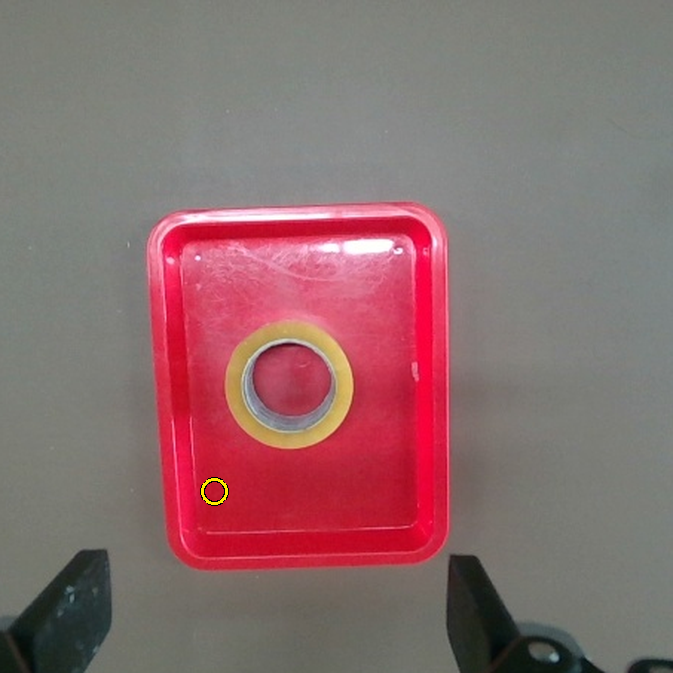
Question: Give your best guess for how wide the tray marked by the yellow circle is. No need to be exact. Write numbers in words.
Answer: eleven inches

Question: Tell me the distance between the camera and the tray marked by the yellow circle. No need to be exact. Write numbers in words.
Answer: twenty-two inches

